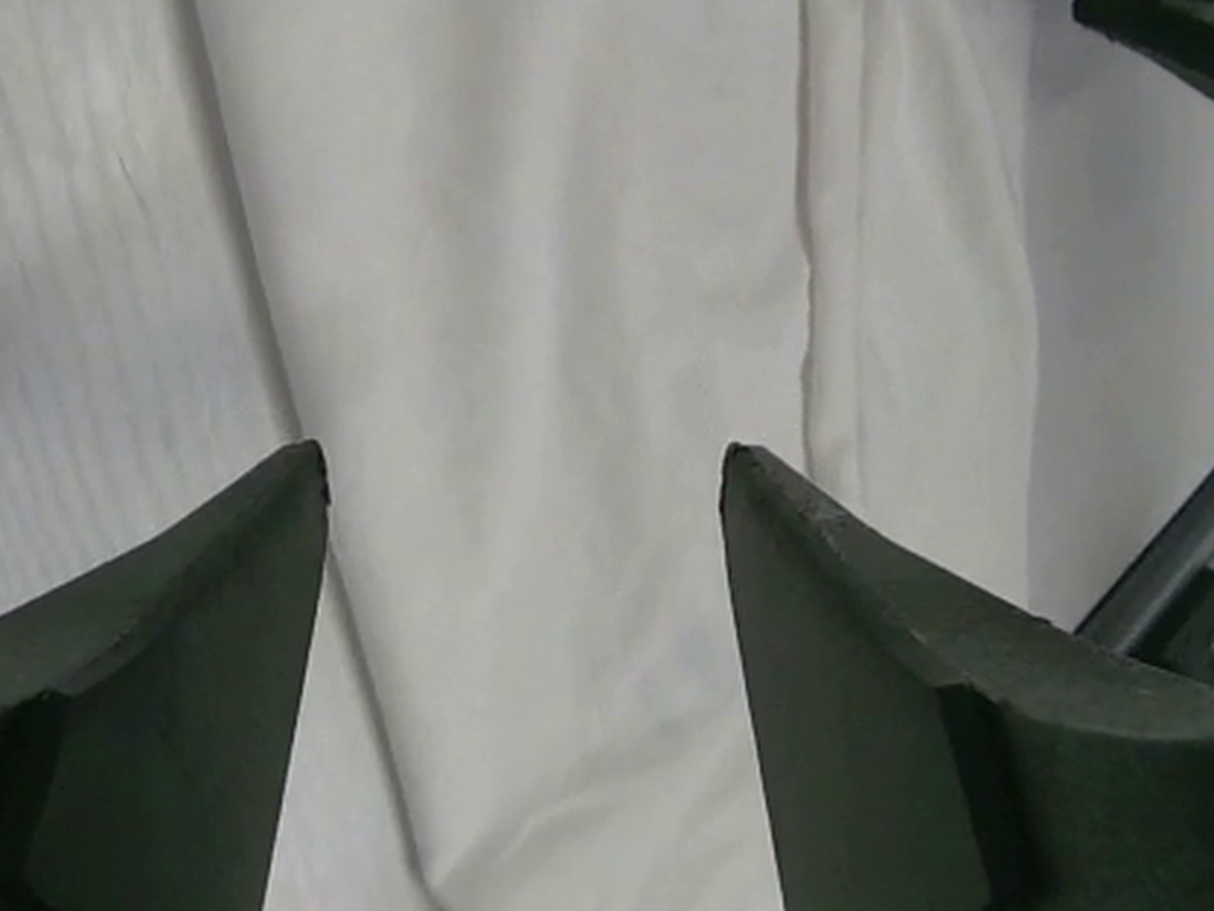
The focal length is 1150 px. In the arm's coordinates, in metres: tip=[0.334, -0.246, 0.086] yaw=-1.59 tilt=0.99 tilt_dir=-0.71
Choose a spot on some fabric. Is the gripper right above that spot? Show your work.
Fabric: pixel (621, 45)
Spot straight below the gripper: (268, 389)
Error right in the image ≈ 0.080 m
Error up in the image ≈ 0.061 m
Image right, in the arm's axes = (cos(yaw), sin(yaw)) = (cos(-1.59), sin(-1.59)) = (-0.019, -1.000)
Image up, in the arm's axes = (-sin(yaw), cos(yaw)) = (1.000, -0.019)
Move = error right × image right + error up × image up = 0.080 × (-0.019, -1.000) + 0.061 × (1.000, -0.019) = (0.059, -0.081) m
Target = tip + move = (0.334, -0.246) + (0.059, -0.081) = (0.393, -0.327) m
Length of the move = √(0.059² + (-0.081)²) = 0.100 m
Lined up (within 0.02 m)? 0.100 ≥ 0.02, so no
